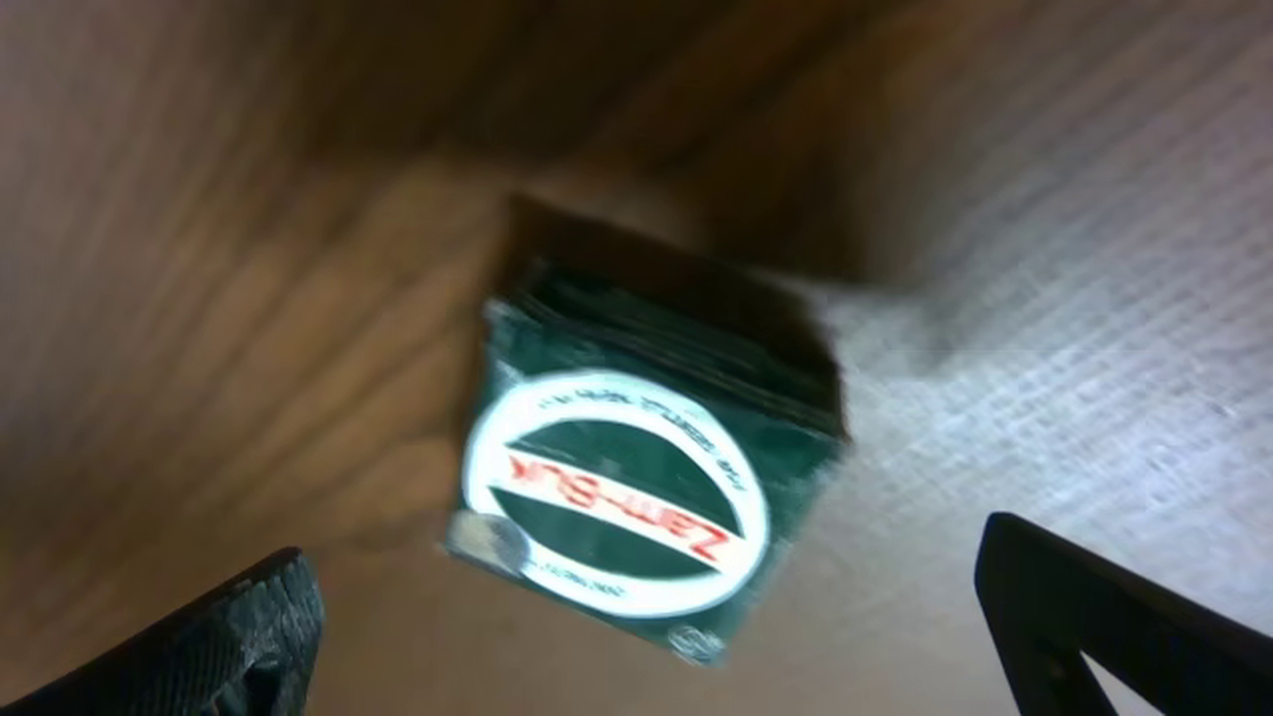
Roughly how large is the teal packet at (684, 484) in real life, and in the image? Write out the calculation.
Physical size ≈ 6.0 cm
Opposite edges: (478, 403), (796, 529)
Size in pixels = √((796 - 478)² + (529 - 403)²) = 342 px
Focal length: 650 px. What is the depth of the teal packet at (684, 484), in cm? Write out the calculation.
Depth = focal length × physical size / size in pixels = 650 × 6.0 / 342 = 11.4 cm
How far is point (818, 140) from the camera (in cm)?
10.7
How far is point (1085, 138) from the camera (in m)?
0.098
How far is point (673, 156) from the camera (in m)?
0.114
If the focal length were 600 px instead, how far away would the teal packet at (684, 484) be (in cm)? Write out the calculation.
Depth = focal length × physical size / size in pixels = 600 × 6.0 / 342 = 10.5 cm
